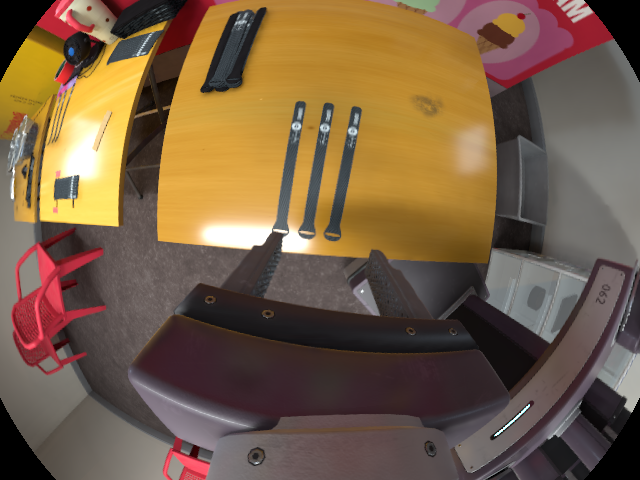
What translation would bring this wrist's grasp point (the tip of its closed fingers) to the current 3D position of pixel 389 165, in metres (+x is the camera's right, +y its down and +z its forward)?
(0.096, -0.120, 0.104)

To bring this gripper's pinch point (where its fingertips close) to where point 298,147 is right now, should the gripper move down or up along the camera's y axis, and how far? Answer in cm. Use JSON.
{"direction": "up", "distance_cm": 14.2}

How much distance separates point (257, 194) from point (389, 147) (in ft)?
0.669

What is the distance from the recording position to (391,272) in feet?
0.462

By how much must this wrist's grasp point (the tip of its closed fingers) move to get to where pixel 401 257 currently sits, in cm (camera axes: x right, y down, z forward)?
(11.9, 1.5, 12.6)

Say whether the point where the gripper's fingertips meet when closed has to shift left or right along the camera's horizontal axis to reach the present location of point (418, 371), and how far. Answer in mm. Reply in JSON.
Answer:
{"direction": "right", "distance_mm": 23}

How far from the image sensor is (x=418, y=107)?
0.899ft

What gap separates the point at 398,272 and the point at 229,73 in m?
0.369

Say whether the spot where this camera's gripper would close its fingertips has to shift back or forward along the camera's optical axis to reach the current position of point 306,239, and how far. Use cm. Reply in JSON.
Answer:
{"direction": "forward", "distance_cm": 11.8}

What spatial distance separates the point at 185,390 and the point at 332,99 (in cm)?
34.3

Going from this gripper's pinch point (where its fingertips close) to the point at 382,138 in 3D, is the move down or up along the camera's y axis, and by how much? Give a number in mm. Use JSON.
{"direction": "up", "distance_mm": 161}

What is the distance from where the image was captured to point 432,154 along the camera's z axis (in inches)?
11.29

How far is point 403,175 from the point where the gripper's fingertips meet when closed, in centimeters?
19.2

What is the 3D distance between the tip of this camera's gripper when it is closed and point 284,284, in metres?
0.708

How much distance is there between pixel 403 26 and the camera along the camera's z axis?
24.3 centimetres

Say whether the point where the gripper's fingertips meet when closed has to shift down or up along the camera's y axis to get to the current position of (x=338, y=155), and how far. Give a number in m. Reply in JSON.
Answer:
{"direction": "up", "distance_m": 0.131}

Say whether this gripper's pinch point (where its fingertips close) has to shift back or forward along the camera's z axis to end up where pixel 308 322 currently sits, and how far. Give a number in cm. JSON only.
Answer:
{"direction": "back", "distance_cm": 12.0}

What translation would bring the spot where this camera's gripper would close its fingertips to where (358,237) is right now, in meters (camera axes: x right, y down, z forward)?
(0.050, -0.015, 0.119)

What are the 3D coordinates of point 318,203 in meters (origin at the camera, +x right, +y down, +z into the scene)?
(-0.002, -0.051, 0.296)

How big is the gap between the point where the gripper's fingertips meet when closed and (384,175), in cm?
17.3
